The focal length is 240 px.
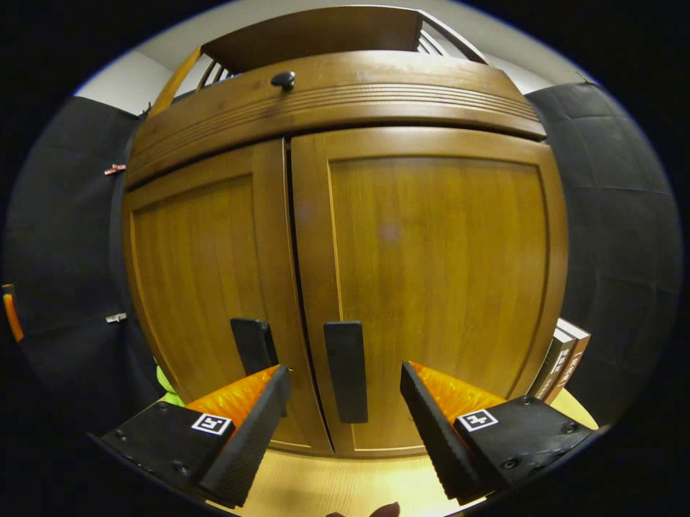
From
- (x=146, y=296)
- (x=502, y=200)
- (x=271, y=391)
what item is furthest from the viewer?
(x=146, y=296)

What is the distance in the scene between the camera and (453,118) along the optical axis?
156 mm

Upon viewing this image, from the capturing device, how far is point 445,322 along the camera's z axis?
0.624 ft

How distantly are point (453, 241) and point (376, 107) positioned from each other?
0.497 ft

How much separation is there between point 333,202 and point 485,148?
0.490ft

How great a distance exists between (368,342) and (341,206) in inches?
5.56

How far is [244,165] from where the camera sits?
0.184 meters

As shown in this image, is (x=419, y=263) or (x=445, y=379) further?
(x=419, y=263)

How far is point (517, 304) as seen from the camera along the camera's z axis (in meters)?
0.178

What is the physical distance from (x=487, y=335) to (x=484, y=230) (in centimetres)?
11.8

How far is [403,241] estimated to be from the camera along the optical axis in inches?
7.18

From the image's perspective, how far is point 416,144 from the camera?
164 mm

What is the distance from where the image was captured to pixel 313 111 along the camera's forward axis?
172mm

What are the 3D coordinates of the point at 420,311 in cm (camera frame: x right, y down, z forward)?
(6.8, 5.4, 19.1)

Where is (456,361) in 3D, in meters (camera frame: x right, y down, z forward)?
(0.116, 0.120, 0.196)

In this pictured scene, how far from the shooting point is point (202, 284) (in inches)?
8.39

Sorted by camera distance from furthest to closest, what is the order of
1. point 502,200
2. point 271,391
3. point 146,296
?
point 146,296, point 502,200, point 271,391

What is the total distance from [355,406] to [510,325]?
18.2 cm

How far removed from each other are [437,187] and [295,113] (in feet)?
0.497

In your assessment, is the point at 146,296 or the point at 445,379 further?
the point at 146,296

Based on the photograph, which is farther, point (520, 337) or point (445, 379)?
point (520, 337)

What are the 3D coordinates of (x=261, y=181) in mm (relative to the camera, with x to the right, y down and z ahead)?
(-74, -79, 185)

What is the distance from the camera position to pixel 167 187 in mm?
197
